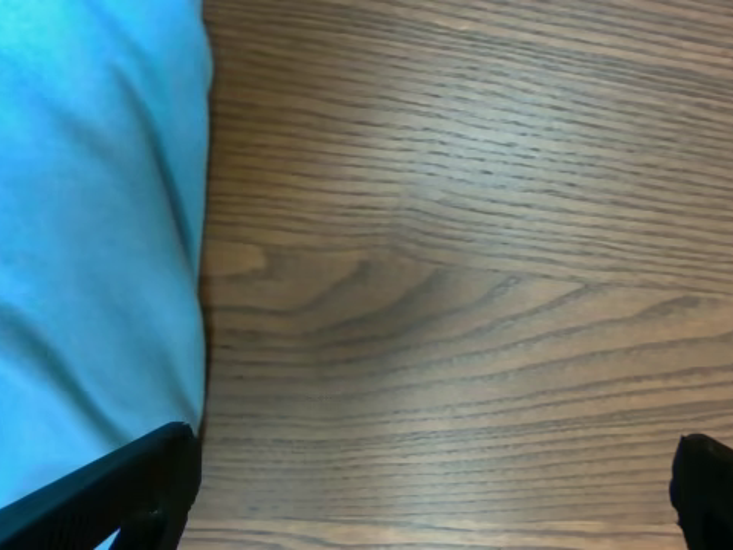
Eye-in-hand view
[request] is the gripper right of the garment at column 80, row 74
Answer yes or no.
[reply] yes
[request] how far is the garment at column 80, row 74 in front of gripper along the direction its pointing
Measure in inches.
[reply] 3.8
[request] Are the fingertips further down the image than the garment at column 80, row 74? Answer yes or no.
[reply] yes
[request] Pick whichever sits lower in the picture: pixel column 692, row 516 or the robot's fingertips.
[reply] pixel column 692, row 516
